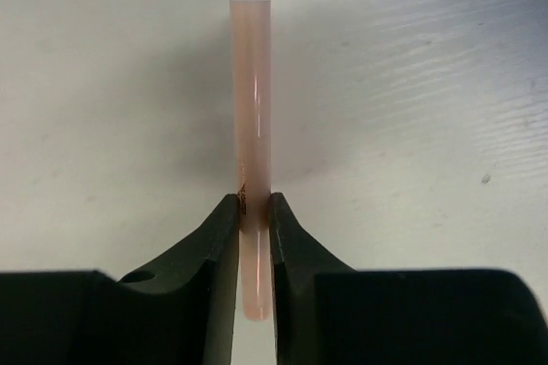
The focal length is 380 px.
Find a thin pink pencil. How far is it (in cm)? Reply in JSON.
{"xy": [251, 27], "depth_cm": 14.2}
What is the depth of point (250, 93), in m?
0.145
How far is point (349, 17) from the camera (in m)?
0.144
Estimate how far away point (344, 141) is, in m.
0.163
